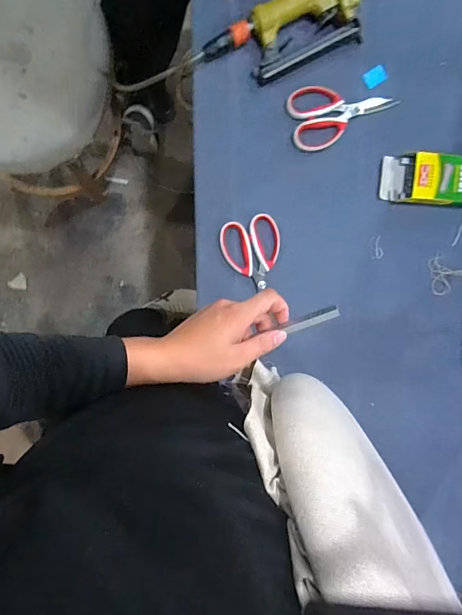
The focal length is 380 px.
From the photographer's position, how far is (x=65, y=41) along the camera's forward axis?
765 mm

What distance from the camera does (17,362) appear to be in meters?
0.316

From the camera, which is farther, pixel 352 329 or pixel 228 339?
pixel 352 329

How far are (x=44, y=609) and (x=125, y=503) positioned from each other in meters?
0.089

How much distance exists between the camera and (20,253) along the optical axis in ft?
4.314

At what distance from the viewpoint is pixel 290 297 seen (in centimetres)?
68.7

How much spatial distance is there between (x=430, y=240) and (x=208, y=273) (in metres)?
0.410

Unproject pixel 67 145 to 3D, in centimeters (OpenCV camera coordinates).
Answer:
(-35.5, -34.9, 82.0)

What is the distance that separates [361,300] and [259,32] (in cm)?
46.7

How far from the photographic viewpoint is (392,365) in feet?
2.392

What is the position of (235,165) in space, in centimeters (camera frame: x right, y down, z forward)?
(0.6, -23.6, 65.1)

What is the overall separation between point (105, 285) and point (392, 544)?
48.18 inches

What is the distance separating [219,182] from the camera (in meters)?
0.647

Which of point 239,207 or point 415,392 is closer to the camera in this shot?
point 239,207

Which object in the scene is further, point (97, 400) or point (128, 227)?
point (128, 227)

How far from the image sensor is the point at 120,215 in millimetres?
1361

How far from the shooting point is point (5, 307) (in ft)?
4.257

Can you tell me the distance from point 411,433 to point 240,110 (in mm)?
660

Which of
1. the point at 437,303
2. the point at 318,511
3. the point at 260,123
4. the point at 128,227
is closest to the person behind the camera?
the point at 318,511

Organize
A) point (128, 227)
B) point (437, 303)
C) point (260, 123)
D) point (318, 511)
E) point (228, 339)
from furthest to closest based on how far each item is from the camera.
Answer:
point (128, 227) → point (437, 303) → point (260, 123) → point (228, 339) → point (318, 511)

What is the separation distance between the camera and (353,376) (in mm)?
717

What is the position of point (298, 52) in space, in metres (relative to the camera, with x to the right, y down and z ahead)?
(0.105, -0.407, 0.643)

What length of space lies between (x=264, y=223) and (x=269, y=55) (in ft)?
0.860
